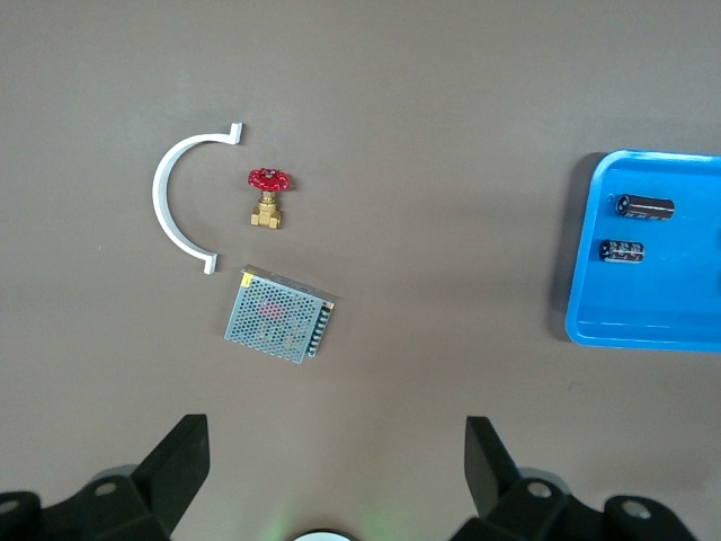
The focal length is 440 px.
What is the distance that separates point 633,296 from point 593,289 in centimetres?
6.2

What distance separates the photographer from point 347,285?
0.610 m

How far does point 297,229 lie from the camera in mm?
590

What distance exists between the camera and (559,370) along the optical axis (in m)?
0.645

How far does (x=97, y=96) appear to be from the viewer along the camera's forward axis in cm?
54.5

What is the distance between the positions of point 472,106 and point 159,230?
1.456 ft

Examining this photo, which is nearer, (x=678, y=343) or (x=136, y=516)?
(x=136, y=516)

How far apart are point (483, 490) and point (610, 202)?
1.867ft

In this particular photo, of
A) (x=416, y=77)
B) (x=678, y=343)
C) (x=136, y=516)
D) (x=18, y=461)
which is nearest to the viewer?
(x=136, y=516)

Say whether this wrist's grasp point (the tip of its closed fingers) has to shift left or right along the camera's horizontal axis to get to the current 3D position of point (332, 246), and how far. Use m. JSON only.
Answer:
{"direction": "left", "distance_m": 0.032}

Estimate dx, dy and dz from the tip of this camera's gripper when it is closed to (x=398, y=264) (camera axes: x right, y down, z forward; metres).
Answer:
(0.057, -0.077, 0.439)

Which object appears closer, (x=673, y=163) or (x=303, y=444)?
(x=673, y=163)

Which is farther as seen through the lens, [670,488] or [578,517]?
[670,488]

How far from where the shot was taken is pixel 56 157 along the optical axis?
0.563m

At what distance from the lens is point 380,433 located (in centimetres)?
66.7

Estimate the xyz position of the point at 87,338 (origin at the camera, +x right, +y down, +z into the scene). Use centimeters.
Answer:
(-39.9, 9.1, 62.4)

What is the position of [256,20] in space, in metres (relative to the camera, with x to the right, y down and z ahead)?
(-0.131, -0.309, 0.526)

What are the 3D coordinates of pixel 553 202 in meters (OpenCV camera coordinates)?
(0.255, -0.098, 0.585)

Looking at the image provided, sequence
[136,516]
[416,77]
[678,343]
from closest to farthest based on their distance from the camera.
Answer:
[136,516]
[416,77]
[678,343]

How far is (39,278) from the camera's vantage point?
0.602 meters

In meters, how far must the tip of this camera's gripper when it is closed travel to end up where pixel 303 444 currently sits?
0.550

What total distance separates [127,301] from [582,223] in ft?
2.055

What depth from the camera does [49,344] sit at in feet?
2.053

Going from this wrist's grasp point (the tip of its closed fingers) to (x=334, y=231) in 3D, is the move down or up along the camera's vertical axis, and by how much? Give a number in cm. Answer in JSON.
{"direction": "up", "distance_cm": 12.1}

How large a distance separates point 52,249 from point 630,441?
2.942 feet

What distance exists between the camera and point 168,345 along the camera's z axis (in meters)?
0.628

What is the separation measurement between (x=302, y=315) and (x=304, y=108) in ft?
0.874
